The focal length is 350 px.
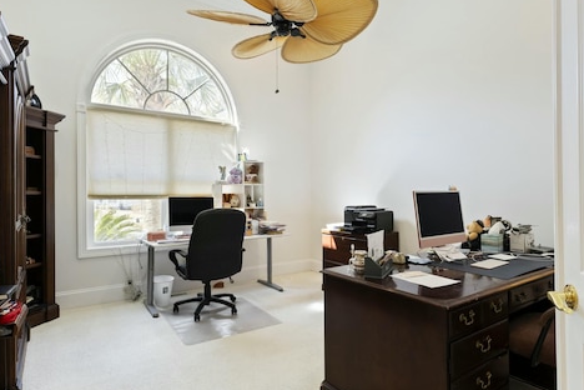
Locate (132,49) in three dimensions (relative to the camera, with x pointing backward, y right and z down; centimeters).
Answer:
(-404, -187, -171)

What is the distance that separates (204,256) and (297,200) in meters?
2.24

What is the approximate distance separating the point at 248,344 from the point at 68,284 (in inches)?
83.7

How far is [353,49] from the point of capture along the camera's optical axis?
15.2 ft

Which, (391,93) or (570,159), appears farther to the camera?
(391,93)

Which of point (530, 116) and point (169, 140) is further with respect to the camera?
point (169, 140)

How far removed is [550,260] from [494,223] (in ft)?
1.96

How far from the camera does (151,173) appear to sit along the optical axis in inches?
162

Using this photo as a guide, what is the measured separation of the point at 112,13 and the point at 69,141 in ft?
4.99

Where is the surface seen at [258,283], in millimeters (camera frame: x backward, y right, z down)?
(-4620, -439, 1164)

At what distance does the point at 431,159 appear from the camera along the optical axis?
12.2ft

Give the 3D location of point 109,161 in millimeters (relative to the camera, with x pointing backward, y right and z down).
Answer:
(-3853, -2036, -371)

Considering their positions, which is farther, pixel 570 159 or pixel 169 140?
pixel 169 140

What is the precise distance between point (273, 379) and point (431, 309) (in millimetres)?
1298

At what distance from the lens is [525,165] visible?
2.97 metres

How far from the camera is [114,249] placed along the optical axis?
383cm

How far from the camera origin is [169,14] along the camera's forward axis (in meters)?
4.17

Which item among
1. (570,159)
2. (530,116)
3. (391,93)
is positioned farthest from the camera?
(391,93)

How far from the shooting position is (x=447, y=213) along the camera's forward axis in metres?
2.43

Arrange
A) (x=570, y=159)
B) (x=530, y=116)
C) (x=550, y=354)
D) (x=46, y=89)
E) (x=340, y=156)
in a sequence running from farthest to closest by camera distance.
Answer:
1. (x=340, y=156)
2. (x=46, y=89)
3. (x=530, y=116)
4. (x=550, y=354)
5. (x=570, y=159)

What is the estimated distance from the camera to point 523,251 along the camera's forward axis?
2.55m

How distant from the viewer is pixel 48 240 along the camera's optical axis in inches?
129

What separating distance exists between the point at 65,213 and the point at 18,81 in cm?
167
